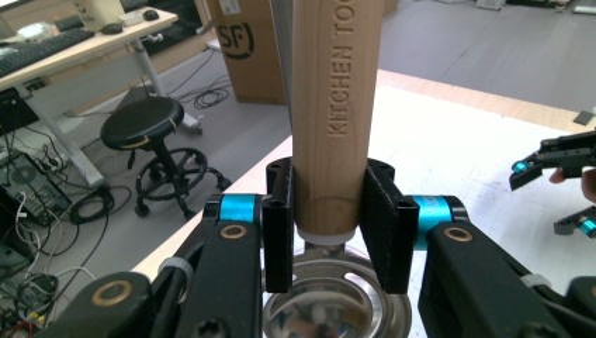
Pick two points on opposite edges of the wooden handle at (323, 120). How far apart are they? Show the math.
Physical size ≈ 2.3 cm
Edge pixels: (293, 119), (370, 123)
Apparent size = √((370 - 293)² + (123 - 119)²) = 77 px
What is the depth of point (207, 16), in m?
2.624
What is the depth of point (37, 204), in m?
1.348
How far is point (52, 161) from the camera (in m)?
1.689
